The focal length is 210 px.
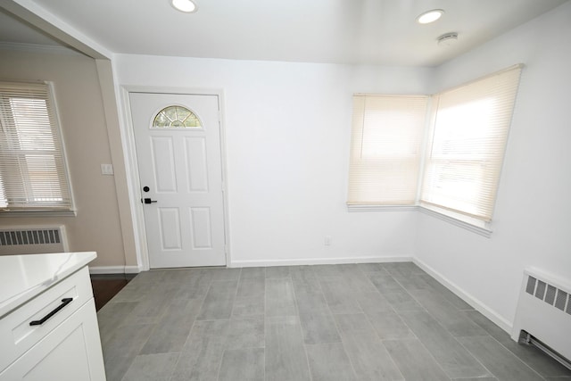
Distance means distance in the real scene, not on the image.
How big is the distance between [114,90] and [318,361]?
3230mm

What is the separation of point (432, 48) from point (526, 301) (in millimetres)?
2351

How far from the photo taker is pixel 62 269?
937mm

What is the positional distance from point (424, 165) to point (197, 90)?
291 centimetres

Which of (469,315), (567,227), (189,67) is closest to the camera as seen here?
(567,227)

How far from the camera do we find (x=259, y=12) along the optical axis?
157 centimetres

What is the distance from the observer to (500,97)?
1.80 m

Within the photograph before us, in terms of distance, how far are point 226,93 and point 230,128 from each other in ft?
1.27

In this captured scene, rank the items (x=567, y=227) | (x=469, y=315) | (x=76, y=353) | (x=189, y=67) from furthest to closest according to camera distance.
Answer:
1. (x=189, y=67)
2. (x=469, y=315)
3. (x=567, y=227)
4. (x=76, y=353)

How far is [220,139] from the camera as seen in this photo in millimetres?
2500

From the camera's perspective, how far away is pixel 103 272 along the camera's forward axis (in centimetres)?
263

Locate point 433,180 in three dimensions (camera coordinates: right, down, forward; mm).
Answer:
(1810, -120, 2564)

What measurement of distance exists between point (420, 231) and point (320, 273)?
1453mm

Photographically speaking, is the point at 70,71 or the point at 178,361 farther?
the point at 70,71

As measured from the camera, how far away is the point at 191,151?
251 centimetres

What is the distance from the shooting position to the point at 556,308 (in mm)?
1440

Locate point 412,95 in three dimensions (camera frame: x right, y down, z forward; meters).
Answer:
(1.54, -1.16, 2.54)

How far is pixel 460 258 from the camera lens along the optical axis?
7.22 feet

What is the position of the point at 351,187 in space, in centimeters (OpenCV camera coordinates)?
(85, -3, 269)

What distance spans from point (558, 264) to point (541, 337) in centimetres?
56

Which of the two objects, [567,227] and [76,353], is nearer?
[76,353]

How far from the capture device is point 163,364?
148 centimetres

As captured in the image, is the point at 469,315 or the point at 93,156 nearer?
the point at 469,315
